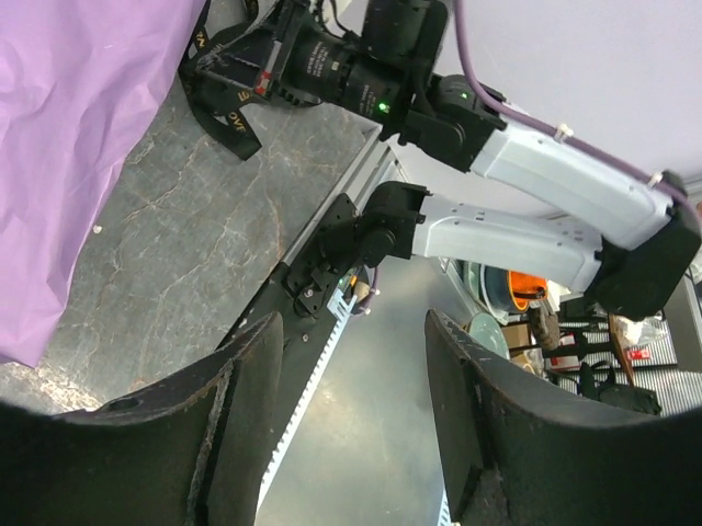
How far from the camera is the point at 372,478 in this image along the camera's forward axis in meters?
0.556

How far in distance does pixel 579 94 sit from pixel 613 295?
36.7cm

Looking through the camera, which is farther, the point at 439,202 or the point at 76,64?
the point at 439,202

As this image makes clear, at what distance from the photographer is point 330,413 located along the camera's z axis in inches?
20.53

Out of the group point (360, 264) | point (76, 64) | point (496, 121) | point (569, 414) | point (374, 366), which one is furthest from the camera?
point (374, 366)

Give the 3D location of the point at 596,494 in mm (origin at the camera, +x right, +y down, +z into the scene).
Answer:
(28, 26, 49)

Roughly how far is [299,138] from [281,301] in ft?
0.779

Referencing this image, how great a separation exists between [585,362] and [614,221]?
13.342 feet

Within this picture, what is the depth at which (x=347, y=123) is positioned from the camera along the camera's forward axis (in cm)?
70.2

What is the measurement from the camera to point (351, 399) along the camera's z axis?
558 millimetres

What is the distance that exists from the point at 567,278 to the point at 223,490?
1.464ft

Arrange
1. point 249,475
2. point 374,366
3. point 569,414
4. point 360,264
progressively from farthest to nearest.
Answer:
point 374,366 → point 360,264 → point 249,475 → point 569,414

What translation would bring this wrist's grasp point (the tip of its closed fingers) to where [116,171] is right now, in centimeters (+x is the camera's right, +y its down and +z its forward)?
(-17.4, -8.7, 16.3)

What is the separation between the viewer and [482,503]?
82 mm

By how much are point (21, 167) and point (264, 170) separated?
0.283 metres

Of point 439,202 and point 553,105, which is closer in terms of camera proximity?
point 439,202

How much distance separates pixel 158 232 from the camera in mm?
393

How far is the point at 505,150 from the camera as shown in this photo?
14.78 inches

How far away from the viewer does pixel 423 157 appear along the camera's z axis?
798 millimetres

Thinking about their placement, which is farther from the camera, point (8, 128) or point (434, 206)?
point (434, 206)

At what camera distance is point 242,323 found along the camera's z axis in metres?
0.448

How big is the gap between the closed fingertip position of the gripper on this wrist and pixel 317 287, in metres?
0.391

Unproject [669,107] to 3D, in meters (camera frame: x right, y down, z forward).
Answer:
(0.454, -0.229, 0.617)

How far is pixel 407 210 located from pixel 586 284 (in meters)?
0.202

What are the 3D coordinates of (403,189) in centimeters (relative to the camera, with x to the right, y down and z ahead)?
(5.4, -9.0, 50.6)

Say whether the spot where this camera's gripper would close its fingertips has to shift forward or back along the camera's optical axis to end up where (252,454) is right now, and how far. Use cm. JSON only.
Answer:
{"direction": "back", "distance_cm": 4.4}

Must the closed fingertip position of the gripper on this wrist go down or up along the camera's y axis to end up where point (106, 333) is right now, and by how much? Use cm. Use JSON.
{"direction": "down", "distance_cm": 3.6}
